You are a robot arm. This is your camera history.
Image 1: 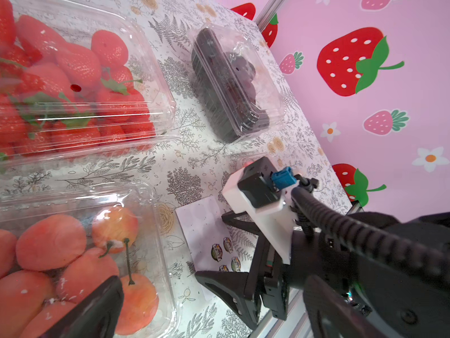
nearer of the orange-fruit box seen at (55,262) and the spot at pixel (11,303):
The spot at pixel (11,303)
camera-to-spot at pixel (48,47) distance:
17.3 centimetres
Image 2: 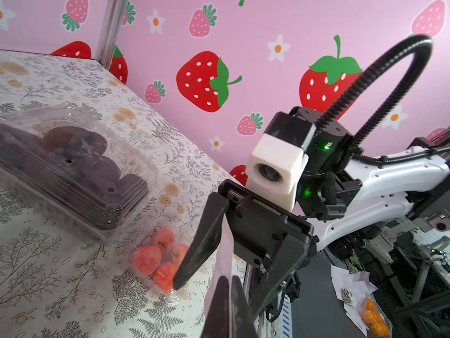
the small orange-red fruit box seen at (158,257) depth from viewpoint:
28.2 centimetres
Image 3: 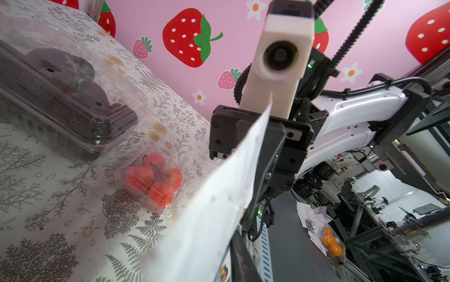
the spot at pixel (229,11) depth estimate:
50.9 centimetres
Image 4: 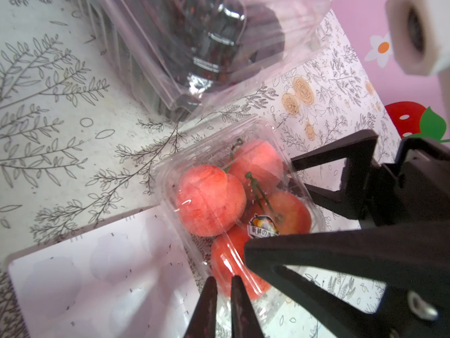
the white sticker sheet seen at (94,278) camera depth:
9.4 centimetres
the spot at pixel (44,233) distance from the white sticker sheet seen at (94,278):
3.1 centimetres
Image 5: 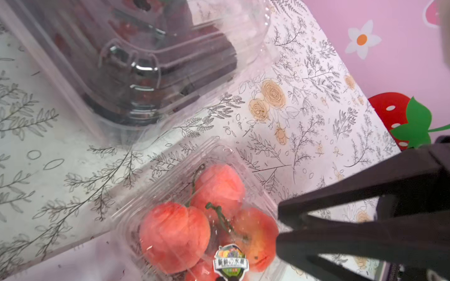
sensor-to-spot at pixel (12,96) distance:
13.6 centimetres
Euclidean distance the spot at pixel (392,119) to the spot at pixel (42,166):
55.2 centimetres
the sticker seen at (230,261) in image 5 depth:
10.6 centimetres
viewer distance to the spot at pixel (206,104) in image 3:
64.5 centimetres
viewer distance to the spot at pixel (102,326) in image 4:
9.0 centimetres
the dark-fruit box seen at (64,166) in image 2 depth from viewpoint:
24.8 centimetres
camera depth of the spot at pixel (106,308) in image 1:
7.6 centimetres
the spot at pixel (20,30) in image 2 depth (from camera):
46.7 centimetres
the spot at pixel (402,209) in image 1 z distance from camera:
56.2 centimetres
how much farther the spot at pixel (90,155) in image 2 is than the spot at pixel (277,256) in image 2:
12.7 centimetres
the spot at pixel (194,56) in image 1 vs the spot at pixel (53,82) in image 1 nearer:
The spot at pixel (53,82) in image 1
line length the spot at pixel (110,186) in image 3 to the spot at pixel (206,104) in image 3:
47.6 centimetres
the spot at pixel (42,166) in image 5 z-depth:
12.8 centimetres
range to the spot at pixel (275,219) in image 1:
15.0 centimetres
